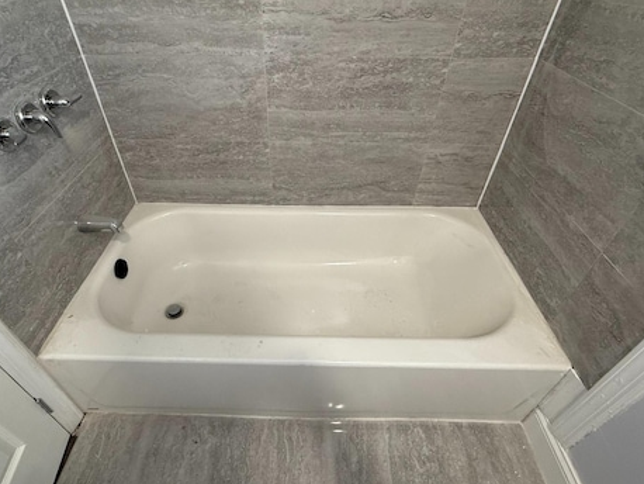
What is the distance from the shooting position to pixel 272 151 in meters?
1.23

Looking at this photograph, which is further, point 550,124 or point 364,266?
point 364,266

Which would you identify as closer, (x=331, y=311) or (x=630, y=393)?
(x=630, y=393)

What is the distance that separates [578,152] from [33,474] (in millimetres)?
1578

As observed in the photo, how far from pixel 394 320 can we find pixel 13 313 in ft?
3.72

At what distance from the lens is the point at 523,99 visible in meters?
1.12

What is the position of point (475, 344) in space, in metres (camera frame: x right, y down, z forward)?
(0.39, 0.26, 0.94)

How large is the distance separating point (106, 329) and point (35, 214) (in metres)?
0.34

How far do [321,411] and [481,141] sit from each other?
1.03m

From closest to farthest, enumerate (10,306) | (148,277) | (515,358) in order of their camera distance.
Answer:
(10,306) → (515,358) → (148,277)

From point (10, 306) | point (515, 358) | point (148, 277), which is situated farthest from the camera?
point (148, 277)

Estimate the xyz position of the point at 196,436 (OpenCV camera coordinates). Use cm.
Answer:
(-38, 58, 104)

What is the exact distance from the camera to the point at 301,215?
1.38 meters

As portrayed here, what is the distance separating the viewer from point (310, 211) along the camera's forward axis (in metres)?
1.37

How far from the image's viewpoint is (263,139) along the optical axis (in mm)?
1198

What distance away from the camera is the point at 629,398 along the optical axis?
78 centimetres

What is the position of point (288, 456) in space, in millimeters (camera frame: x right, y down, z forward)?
(-102, 621, 1021)

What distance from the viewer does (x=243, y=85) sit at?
107 cm

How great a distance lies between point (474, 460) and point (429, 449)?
0.41 feet

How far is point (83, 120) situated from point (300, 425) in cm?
115

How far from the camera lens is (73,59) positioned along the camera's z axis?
959 mm

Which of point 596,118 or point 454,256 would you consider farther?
point 454,256

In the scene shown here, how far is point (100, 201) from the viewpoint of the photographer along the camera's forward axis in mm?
1118
